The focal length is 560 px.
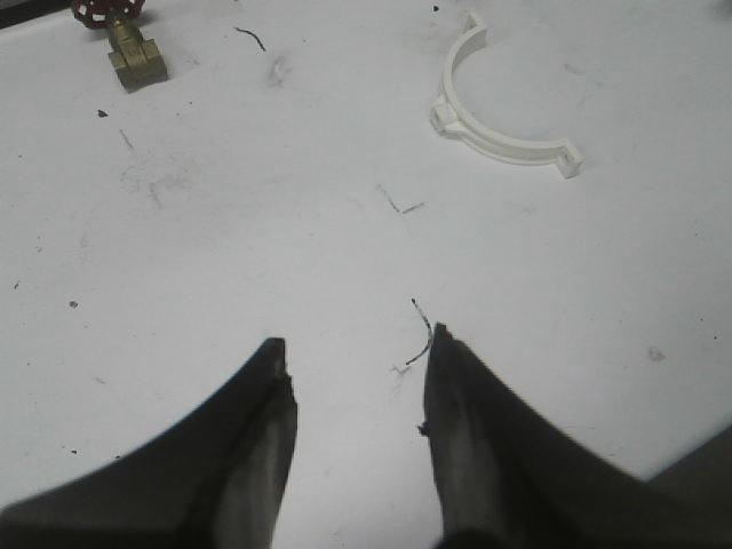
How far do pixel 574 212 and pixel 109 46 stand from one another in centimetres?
36.4

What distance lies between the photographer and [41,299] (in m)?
0.340

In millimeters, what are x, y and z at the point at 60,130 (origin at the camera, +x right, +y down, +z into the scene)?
(-214, -82, 395)

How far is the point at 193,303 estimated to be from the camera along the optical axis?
0.343 m

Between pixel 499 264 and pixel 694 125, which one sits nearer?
pixel 499 264

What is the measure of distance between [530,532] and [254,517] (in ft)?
0.135

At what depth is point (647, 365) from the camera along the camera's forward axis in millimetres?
337

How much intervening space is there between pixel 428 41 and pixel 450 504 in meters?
0.405

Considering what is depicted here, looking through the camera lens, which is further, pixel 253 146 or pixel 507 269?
pixel 253 146

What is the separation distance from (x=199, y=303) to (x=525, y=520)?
0.299 m

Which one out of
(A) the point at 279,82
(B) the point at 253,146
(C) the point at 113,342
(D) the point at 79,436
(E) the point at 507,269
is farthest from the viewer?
(A) the point at 279,82

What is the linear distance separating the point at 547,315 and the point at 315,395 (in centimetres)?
15.0

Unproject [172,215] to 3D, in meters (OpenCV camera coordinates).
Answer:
(-0.128, -0.022, 0.369)

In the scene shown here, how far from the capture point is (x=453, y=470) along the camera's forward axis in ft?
0.328

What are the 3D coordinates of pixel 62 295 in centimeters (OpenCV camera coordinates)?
(-18.4, 2.8, 34.2)

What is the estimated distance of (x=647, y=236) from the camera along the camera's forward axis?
0.376 metres

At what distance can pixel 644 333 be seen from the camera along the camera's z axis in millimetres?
346

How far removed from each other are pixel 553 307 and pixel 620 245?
68 millimetres

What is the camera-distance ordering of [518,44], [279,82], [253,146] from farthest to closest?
[518,44] > [279,82] > [253,146]

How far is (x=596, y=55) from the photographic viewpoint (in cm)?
44.7

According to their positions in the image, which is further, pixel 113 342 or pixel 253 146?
pixel 253 146

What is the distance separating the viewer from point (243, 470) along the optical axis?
0.262ft

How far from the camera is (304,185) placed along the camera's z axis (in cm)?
38.3
